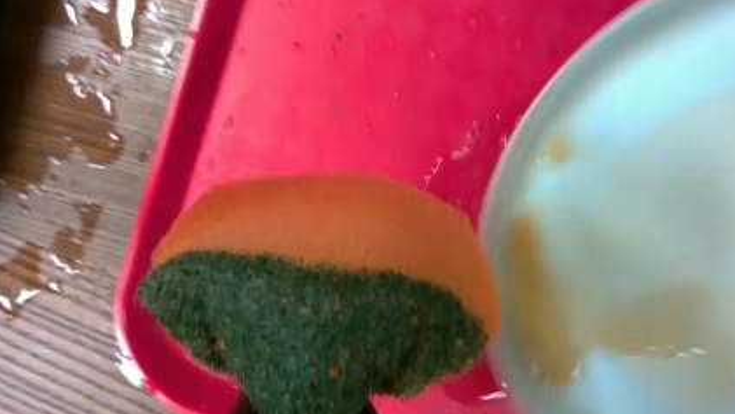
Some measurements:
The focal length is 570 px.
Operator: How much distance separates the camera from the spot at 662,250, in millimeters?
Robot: 196 millimeters
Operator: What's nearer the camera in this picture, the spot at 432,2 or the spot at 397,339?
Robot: the spot at 397,339
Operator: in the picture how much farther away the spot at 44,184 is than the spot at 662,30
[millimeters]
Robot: 59 millimeters
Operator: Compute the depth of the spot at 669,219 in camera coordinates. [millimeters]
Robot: 194 millimeters
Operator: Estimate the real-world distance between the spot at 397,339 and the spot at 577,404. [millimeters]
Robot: 158 millimeters
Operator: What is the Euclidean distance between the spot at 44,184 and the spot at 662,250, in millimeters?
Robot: 244 millimeters
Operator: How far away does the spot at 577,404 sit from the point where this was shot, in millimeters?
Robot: 206 millimeters
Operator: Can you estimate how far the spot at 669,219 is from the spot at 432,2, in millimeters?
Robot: 119 millimeters
